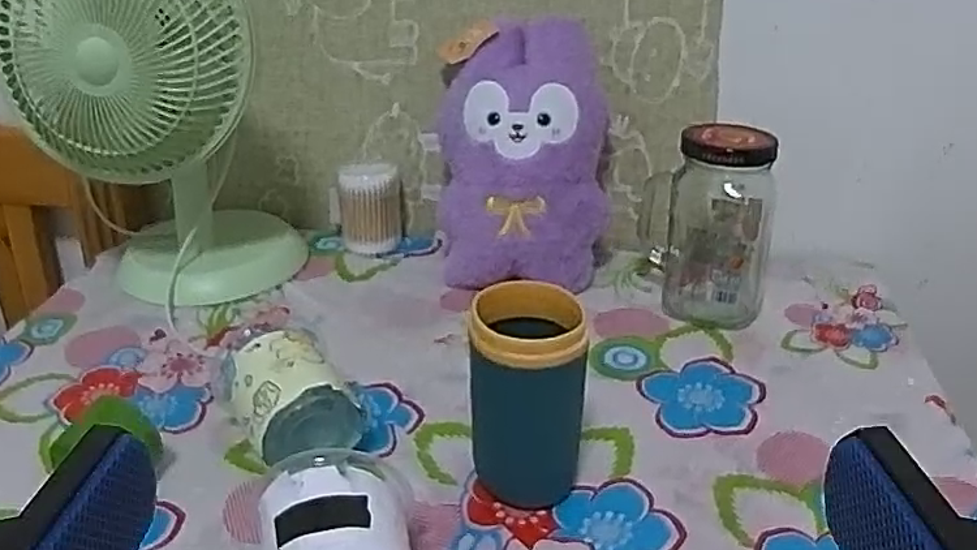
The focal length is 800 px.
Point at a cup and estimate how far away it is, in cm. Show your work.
Position in the image: (529, 441)
Edges: (527, 280), (527, 508)
Span in pixels = 508 − 280 = 228 px
Actual span ≈ 12.2 cm
Distance from the camera = focal length × actual span / span in pixels = 800 × 12.2 / 228 = 42.8 cm
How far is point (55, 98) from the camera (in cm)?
52.5
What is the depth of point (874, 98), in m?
0.66
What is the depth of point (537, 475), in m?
0.40
